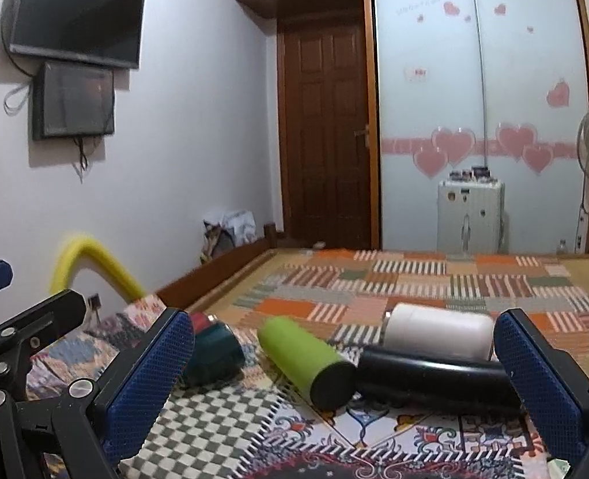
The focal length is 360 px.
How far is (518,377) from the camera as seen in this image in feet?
0.27

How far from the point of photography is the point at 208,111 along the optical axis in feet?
7.21

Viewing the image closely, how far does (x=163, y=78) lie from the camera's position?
1731 mm

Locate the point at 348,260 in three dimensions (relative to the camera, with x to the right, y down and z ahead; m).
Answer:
(0.228, 0.088, 1.490)

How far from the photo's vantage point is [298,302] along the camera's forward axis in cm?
112.8

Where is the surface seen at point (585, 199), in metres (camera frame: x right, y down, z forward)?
(1.704, -0.207, 1.577)

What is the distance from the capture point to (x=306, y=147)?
9.857 feet

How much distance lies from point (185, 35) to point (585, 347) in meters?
2.37

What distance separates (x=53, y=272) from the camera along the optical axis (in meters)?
1.19

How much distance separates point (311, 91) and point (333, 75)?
0.24m

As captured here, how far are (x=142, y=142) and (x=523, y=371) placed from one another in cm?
185.4

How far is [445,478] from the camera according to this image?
248 mm

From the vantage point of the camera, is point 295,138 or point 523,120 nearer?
point 523,120

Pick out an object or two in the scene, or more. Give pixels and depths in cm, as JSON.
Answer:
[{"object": "patchwork quilt", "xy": [410, 286], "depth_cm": 115.5}, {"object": "green mug", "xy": [214, 353], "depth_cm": 42.8}]

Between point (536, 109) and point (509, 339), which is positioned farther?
point (536, 109)

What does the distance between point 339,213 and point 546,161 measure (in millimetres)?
1731

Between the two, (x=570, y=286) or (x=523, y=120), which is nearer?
(x=570, y=286)

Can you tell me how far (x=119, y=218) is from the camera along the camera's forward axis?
1.54 meters
